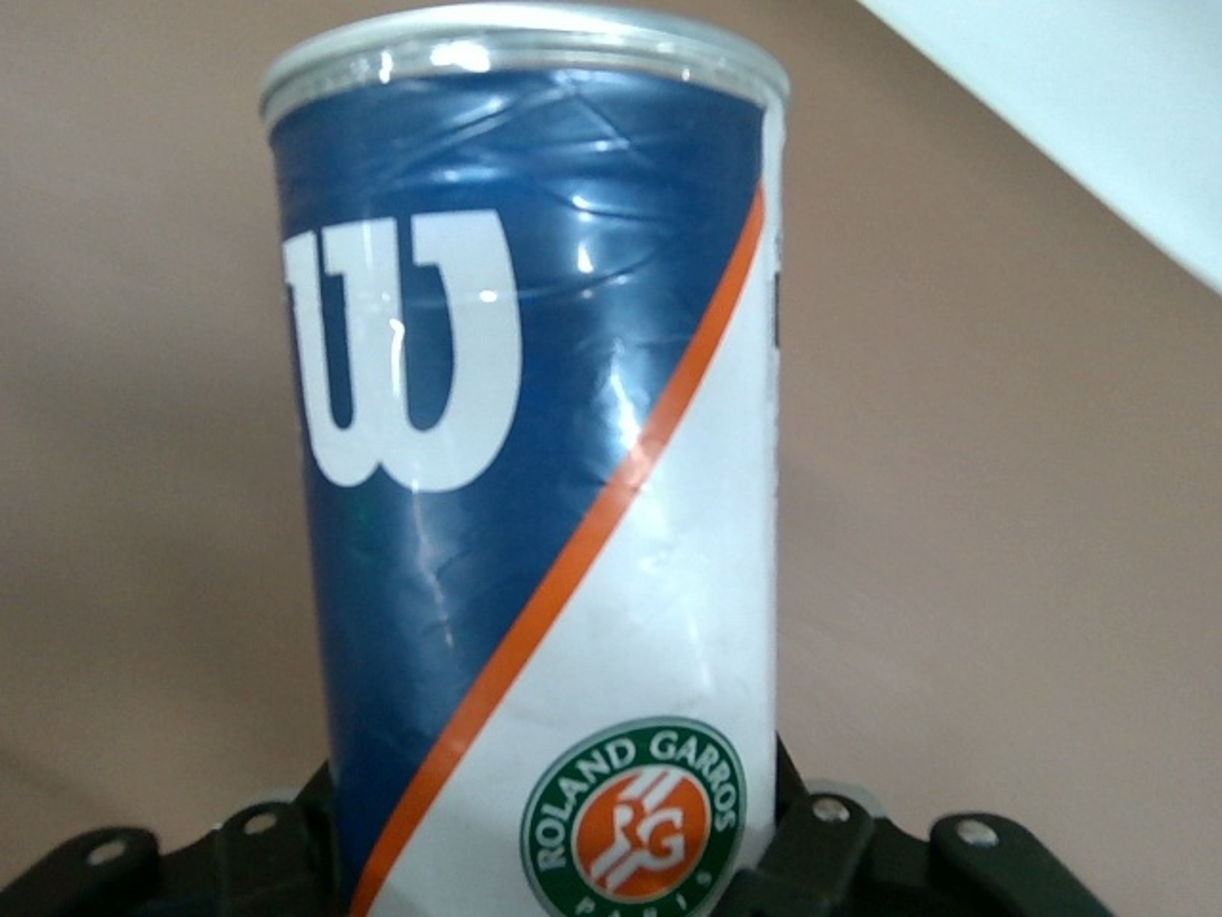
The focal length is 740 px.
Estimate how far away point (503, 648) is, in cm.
8.8
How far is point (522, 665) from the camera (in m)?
0.089
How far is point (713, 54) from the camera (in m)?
0.088
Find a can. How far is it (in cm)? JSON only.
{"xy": [531, 190], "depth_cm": 8.2}
